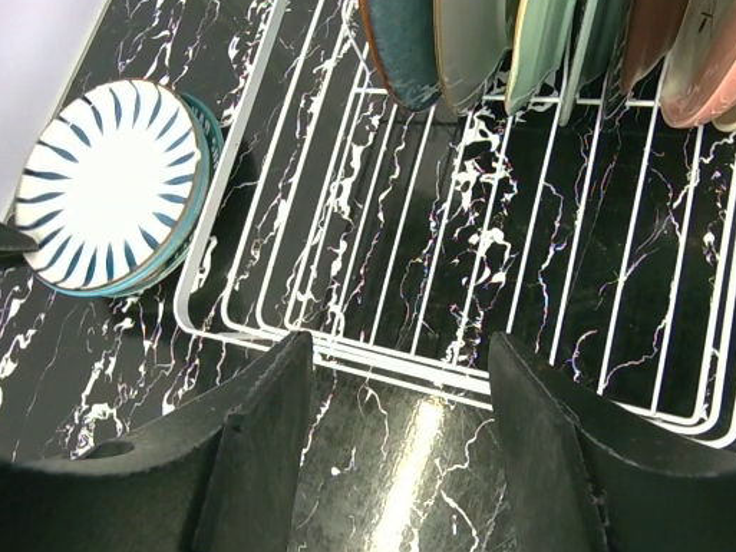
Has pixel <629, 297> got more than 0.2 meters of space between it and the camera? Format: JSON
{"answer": true}
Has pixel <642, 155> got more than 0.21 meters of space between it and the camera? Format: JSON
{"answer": true}
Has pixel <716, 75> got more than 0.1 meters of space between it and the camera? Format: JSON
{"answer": true}
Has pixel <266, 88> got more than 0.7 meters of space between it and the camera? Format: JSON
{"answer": false}
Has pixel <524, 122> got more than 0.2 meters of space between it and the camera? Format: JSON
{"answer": true}
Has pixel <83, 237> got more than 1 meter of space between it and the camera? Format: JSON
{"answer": false}
